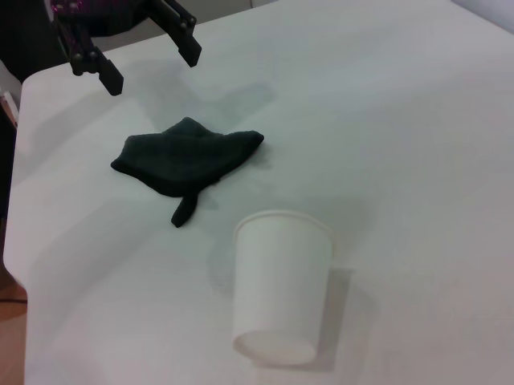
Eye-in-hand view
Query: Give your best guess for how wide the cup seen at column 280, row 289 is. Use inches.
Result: 2.4 in
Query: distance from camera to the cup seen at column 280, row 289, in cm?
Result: 30.3 cm
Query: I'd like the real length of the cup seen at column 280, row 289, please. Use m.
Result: 0.102 m
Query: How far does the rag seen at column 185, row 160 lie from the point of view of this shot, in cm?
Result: 49.3 cm
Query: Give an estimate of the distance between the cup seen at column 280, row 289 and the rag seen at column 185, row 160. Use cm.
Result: 22.9 cm
